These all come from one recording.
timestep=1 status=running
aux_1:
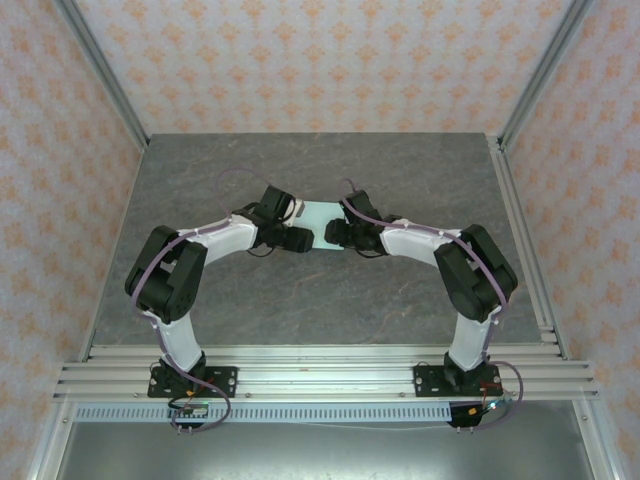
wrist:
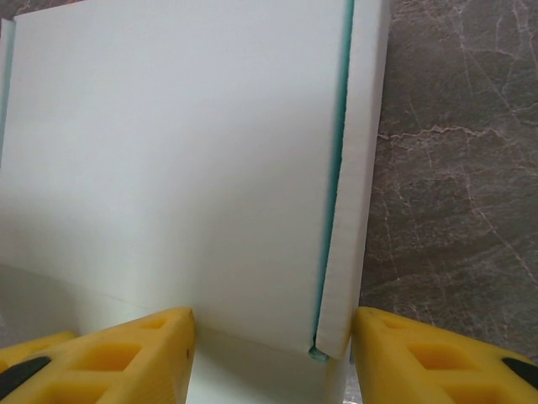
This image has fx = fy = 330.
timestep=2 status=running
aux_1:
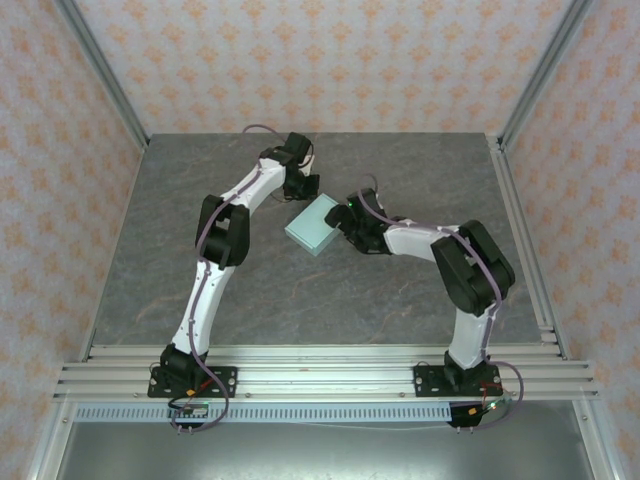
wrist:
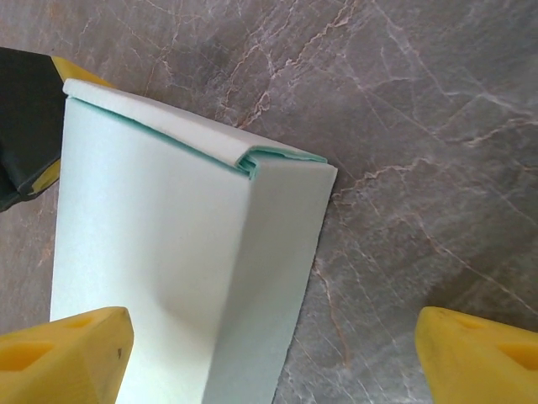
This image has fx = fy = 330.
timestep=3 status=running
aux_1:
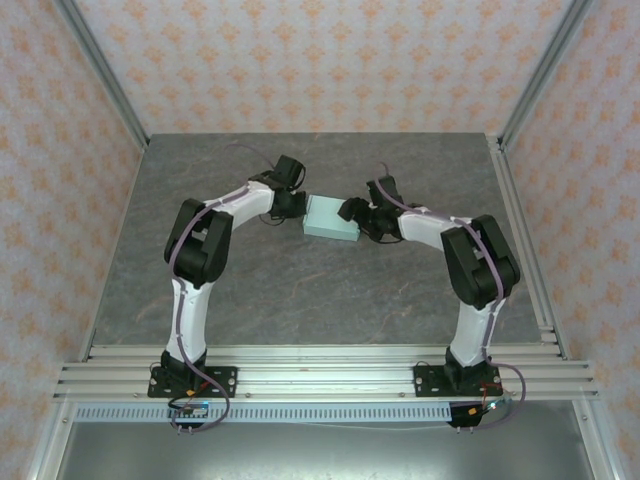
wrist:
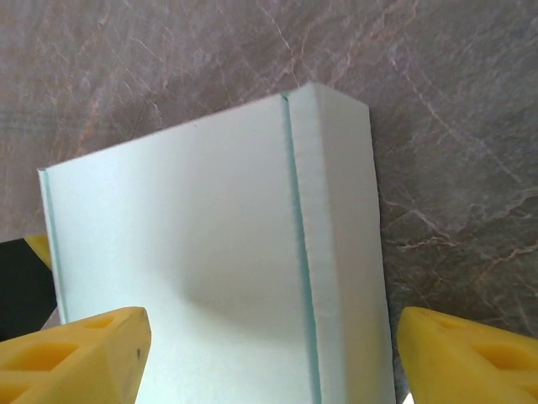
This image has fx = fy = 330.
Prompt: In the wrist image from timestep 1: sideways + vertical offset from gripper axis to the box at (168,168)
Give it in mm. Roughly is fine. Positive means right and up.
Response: [-32, 37]

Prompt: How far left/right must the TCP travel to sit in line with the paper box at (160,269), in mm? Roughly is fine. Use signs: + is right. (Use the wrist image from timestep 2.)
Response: -34

